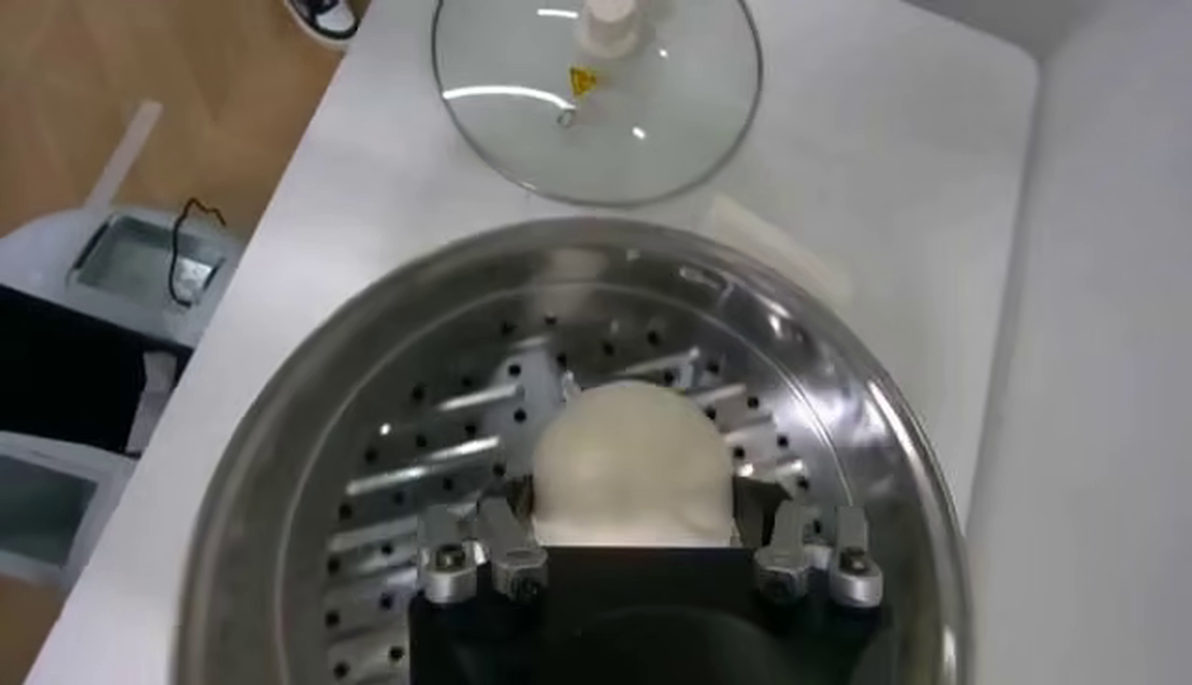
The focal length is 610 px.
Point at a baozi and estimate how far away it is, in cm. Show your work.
Position in the image: (630, 466)
Edges: (533, 462), (731, 462)
Apparent size = 731 - 533 = 198 px
Real size: about 7.6 cm
Distance = focal length * real size / apparent size = 610 * 7.6 / 198 = 23.4 cm
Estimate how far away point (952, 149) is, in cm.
54.9
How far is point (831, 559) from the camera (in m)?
0.157
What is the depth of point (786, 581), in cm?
14.7
